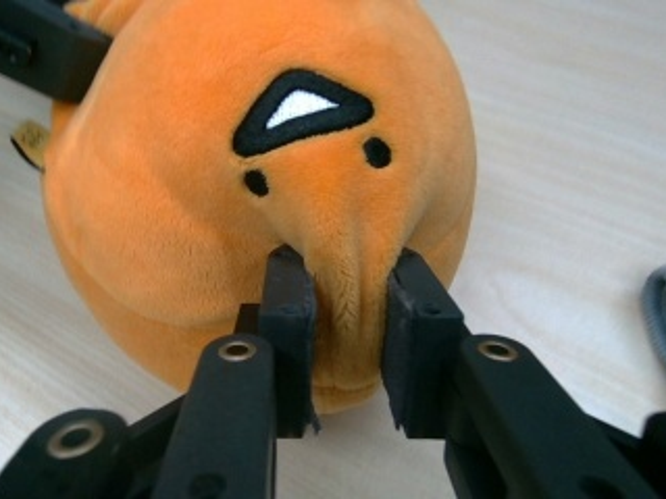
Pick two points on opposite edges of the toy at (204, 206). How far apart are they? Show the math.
Physical size: about 9.3 cm
Edge pixels: (46, 206), (471, 206)
Size in the image = 471 - 46 = 425 px
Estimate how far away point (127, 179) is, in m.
0.083
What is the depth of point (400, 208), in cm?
7.9
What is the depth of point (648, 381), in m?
0.157
